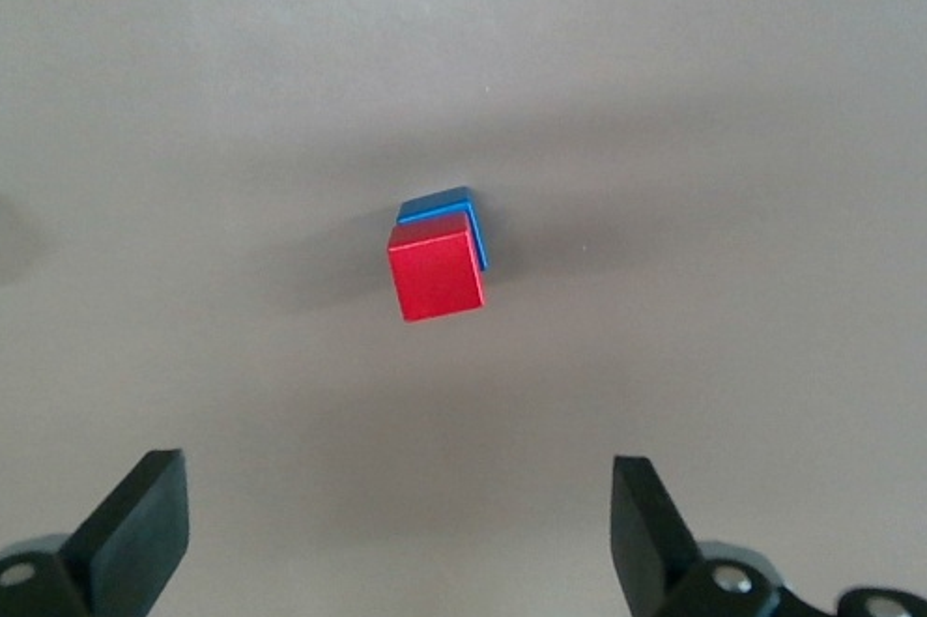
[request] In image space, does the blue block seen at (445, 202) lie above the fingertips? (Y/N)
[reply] Y
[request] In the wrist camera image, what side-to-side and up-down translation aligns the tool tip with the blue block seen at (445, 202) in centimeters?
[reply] 0.9 right, 2.6 up
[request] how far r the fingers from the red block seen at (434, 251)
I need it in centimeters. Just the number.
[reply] 26.3
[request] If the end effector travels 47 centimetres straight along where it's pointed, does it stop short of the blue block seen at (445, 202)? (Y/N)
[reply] N
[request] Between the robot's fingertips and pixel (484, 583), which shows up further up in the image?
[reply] the robot's fingertips
